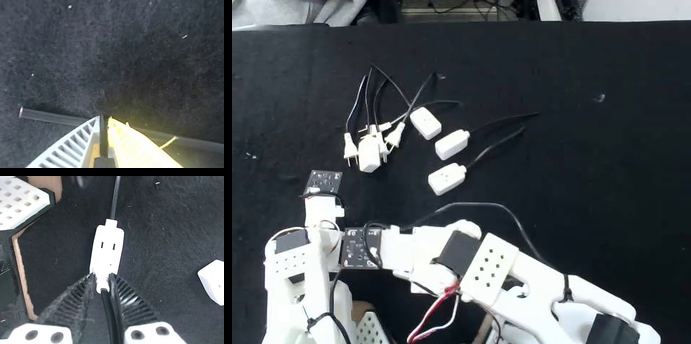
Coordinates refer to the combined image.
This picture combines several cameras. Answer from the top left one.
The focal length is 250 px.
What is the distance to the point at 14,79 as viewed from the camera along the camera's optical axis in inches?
4.30

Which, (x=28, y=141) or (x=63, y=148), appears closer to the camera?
(x=63, y=148)

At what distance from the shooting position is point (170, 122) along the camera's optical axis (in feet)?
0.356

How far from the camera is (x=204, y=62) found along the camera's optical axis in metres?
0.100

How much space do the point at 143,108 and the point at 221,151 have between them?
41 mm

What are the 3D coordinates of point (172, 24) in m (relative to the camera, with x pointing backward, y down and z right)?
(-0.097, -0.023, 0.023)

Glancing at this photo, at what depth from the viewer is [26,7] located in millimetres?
100

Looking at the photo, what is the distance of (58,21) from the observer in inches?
3.96

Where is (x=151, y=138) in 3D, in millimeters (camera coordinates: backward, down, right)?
(-110, 24, 18)

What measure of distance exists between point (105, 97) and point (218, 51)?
0.050m

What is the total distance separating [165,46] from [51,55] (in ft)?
0.152

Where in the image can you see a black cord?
(218,146)

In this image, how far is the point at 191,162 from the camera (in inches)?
4.47

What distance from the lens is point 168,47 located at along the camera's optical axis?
9.9 centimetres

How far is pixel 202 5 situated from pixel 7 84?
0.279 ft

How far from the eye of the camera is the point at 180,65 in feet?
0.331
